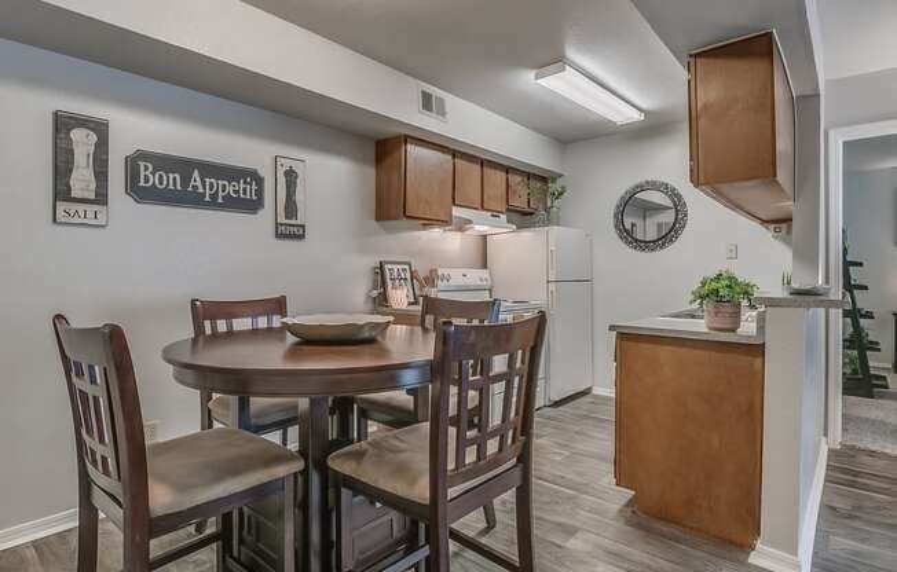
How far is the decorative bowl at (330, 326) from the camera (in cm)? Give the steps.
Endpoints: (281, 325), (391, 325)
True size ≈ 38.4 cm
Size in pixels = 391 − 281 = 110 px
Focal length ≈ 490 px
Distance from the camera = focal length × true size ÷ size in pixels = 490 × 38.4 ÷ 110 = 171.1 cm
